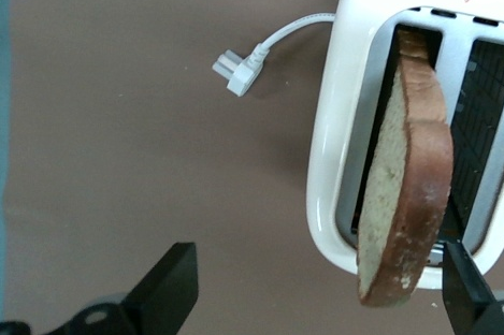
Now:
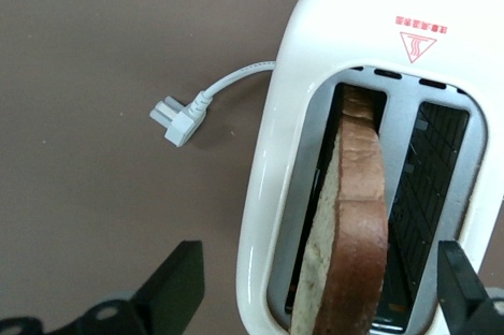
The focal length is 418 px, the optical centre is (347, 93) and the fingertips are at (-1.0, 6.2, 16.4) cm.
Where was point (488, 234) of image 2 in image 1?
out of view
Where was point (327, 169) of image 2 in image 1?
[387, 104]
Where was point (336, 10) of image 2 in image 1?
out of view
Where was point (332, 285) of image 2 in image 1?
[406, 189]
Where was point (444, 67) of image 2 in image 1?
[497, 4]
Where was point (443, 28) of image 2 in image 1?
out of view
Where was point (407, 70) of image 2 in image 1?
[462, 9]
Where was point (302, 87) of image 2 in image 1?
[364, 28]
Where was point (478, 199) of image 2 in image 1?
out of view
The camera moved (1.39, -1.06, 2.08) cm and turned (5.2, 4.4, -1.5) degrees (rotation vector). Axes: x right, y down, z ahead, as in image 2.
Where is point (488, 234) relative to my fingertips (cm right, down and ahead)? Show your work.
Same point in image 1: out of view, so can't triangulate
Estimated depth ≈ 21.5 cm
Right of the camera = (x − centre x) × depth ÷ focal length = (488 − 347) × 21.5 ÷ 418 = 7.3 cm
Down from the camera = (y − centre y) × depth ÷ focal length = (234 − 93) × 21.5 ÷ 418 = 7.3 cm
From the fingertips = (right, down, depth) − fingertips = (7.3, 7.3, 21.5) − (-1.0, 6.2, 16.4) = (8.3, 1.1, 5.1) cm
Between the fingers? no
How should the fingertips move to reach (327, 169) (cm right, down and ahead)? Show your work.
Same point in image 1: (387, 104)
Lens distortion: small
Corrected for the turn = (387, 104) rotated by (-5.2, -4.4, 1.5) degrees = (354, 143)
Shift in x = 354 − 327 = 27 px
Pixels from centre = 354 − 347 = 7 px
Depth = (focal length × move right − pixels from centre × move ahead) ÷ shift = (418 × 1.39 − 7 × 2.08) ÷ 27 = (581.02 − 14.56) ÷ 27 = 566.46 ÷ 27 = 21.0 cm
Right of the camera = (x − centre x) × depth ÷ focal length = (327 − 347) × 21.0 ÷ 418 = -1.0 cm
Down from the camera = (y − centre y) × depth ÷ focal length = (169 − 93) × 21.0 ÷ 418 = 3.8 cm
From the fingertips = (right, down, depth) − fingertips = (-1.0, 3.8, 21.0) − (-1.0, 6.2, 16.4) = (0.0, -2.4, 4.6) cm
Between the fingers? no
